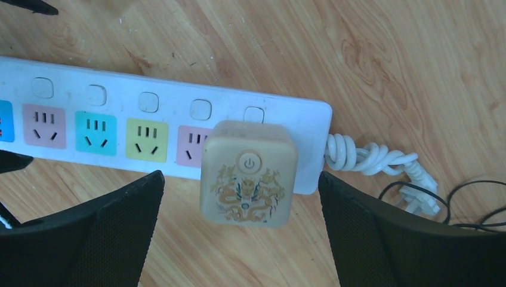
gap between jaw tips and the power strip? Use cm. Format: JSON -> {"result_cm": 14.4}
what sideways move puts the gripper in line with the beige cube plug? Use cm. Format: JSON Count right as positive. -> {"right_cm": 0.6}
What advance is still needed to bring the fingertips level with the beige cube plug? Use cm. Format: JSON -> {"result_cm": 0.7}
